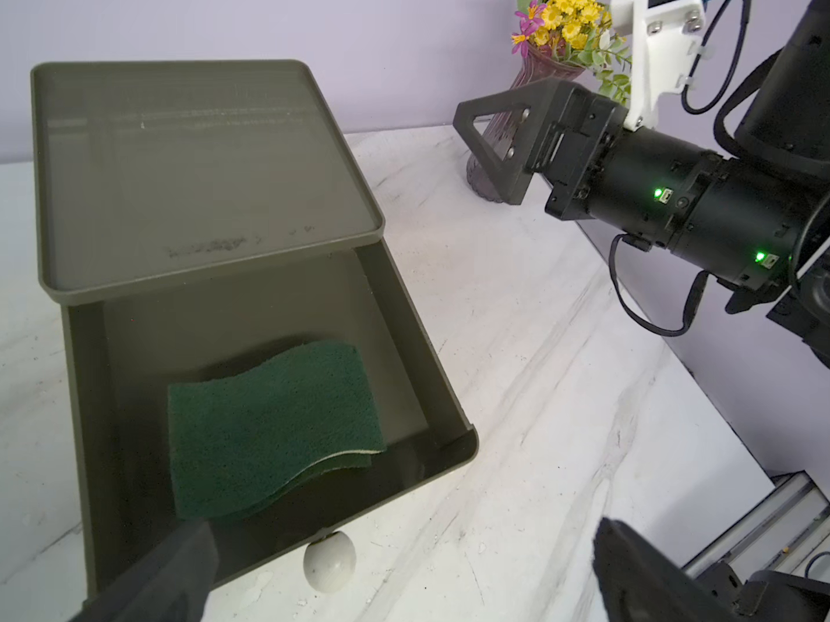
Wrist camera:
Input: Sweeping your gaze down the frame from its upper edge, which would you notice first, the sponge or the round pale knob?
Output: The sponge.
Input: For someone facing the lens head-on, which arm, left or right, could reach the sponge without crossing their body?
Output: Right.
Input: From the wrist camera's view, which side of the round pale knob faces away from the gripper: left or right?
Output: Left.
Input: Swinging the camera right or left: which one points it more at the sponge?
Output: Left.
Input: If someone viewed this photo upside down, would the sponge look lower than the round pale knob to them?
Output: Yes.
